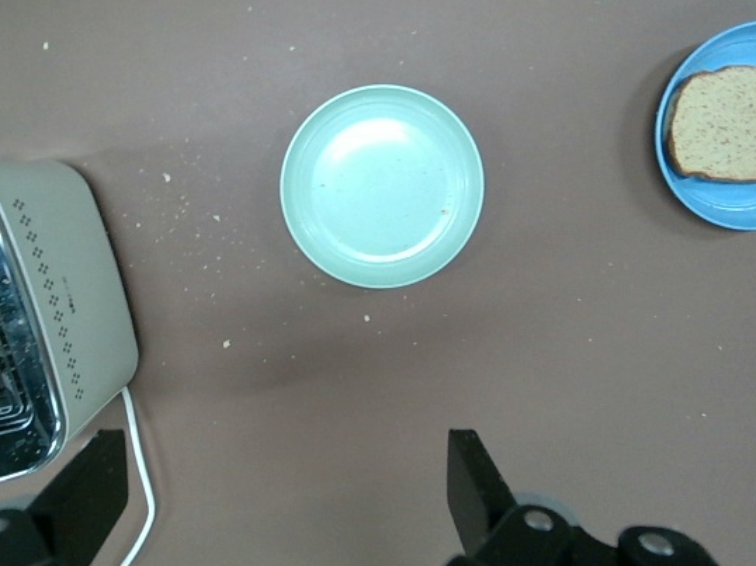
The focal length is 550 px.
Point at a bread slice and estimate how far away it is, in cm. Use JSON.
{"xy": [717, 141], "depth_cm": 52.6}
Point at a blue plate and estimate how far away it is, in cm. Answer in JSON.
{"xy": [727, 204], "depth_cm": 54.6}
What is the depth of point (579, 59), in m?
0.538
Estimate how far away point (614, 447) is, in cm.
58.9
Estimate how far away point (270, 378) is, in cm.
58.5
